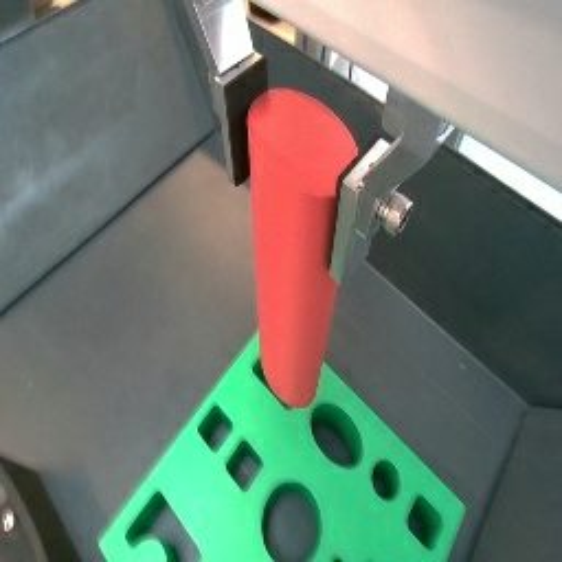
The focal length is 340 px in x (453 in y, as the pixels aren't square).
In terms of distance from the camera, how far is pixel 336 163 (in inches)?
5.05

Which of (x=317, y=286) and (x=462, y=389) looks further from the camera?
(x=462, y=389)

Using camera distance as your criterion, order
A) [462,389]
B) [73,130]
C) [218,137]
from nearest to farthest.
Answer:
1. [462,389]
2. [73,130]
3. [218,137]

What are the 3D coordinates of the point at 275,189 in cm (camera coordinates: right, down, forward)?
(0.0, -2.5, 12.7)

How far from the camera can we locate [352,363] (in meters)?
0.412

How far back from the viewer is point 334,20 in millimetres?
80

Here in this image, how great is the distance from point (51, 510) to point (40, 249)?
25.5cm

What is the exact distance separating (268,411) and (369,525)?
0.117m

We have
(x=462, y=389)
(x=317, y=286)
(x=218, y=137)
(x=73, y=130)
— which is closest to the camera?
(x=317, y=286)

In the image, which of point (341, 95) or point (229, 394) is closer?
point (229, 394)

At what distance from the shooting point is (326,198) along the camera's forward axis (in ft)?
0.399

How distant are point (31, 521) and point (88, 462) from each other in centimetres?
7.4

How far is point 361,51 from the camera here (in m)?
0.079

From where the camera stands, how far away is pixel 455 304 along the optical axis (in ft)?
1.327

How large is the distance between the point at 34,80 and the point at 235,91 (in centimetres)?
44.9

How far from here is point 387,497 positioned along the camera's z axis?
339 millimetres

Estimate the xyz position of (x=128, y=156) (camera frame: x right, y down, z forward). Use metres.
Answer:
(-0.220, -0.140, 0.513)

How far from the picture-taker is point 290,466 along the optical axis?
319mm

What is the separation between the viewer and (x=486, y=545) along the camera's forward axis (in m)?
0.322

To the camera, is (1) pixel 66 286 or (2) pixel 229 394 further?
(1) pixel 66 286

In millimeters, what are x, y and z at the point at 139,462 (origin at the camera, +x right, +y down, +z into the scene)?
(-146, 147, 367)

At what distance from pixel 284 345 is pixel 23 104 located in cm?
46.1

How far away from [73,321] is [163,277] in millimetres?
119
